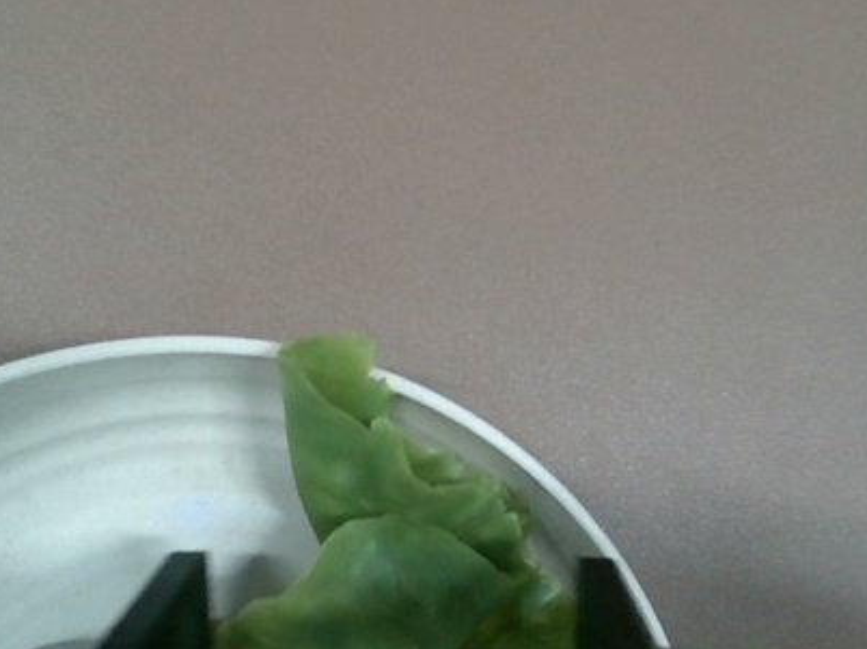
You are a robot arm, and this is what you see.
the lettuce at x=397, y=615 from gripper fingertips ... 0.02 meters.
